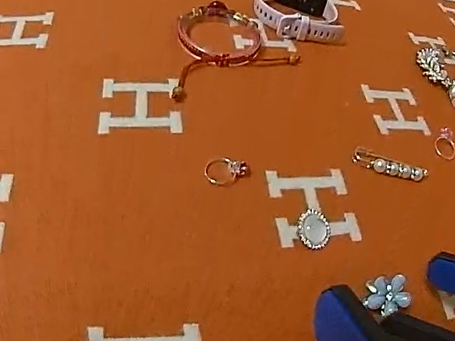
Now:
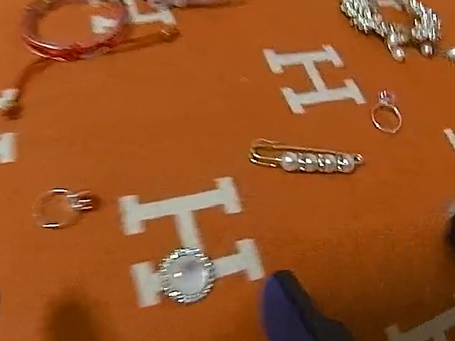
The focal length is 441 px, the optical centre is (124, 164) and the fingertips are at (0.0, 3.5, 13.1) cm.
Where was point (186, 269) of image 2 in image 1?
[313, 225]
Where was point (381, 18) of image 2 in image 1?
[446, 73]
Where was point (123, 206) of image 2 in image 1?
[267, 177]
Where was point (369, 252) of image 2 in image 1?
[431, 238]
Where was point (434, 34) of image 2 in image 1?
out of view
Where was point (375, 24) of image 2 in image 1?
[441, 77]
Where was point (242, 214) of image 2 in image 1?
[347, 195]
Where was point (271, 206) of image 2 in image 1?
[366, 194]
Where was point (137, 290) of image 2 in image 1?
[279, 235]
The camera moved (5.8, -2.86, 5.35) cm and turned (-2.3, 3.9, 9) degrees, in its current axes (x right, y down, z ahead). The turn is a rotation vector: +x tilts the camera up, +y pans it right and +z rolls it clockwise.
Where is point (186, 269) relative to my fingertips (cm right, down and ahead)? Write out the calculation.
Match in image 1: (313, 225)
Lens distortion: too large to triangulate
Depth by eye ≈ 15.2 cm
Right of the camera = (x - centre x) × depth / focal length = (186 - 124) × 15.2 / 441 = 2.1 cm
Down from the camera = (y - centre y) × depth / focal length = (269 - 164) × 15.2 / 441 = 3.6 cm
From the fingertips = (right, down, depth) - fingertips = (2.1, 3.6, 15.2) - (0.0, 3.5, 13.1) = (2.1, 0.1, 2.1) cm
Between the fingers? no
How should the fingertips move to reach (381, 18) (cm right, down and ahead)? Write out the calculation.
Match in image 1: (446, 73)
Lens distortion: too large to triangulate
Depth by eye ≈ 23.4 cm
Right of the camera ≈ 16.3 cm
Down from the camera ≈ -9.3 cm
From the fingertips = (right, down, depth) - fingertips = (16.3, -9.3, 23.4) - (0.0, 3.5, 13.1) = (16.3, -12.8, 10.3) cm
Between the fingers? no
